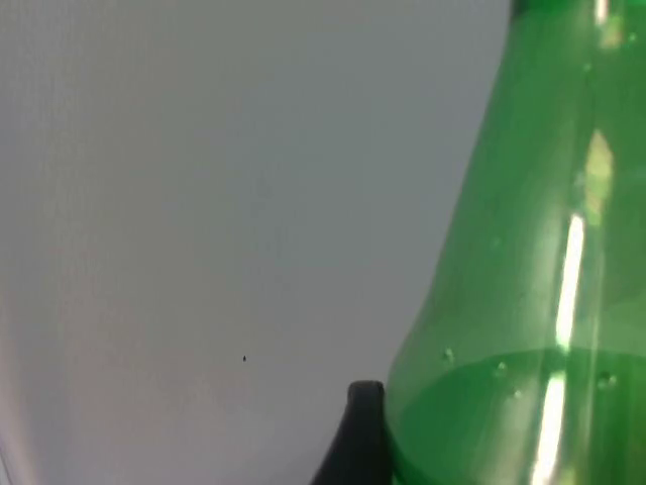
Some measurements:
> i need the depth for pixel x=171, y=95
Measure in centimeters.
Maybe 25.5 cm.
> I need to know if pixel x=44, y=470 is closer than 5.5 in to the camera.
nope
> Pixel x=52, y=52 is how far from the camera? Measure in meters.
Maybe 0.226 m.
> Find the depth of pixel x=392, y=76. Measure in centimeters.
That's 32.4 cm.
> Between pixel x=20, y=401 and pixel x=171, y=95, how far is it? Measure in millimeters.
136 mm
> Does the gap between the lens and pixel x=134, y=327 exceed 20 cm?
yep
